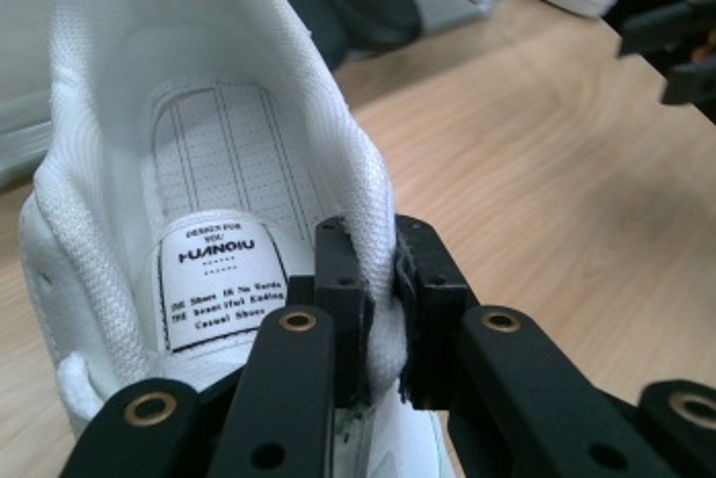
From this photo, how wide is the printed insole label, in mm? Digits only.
36
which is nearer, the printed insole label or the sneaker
printed insole label
